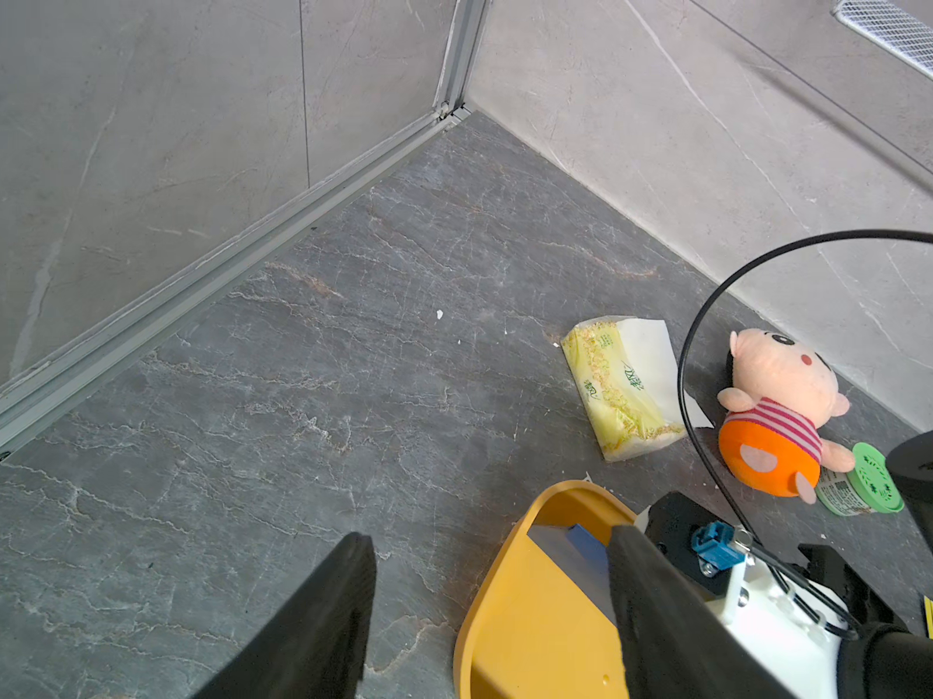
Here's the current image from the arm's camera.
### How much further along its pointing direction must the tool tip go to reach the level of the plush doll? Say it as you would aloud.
two hundred sixty-nine millimetres

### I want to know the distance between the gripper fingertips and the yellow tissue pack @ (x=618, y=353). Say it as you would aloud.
three hundred twenty millimetres

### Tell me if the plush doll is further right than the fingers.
yes

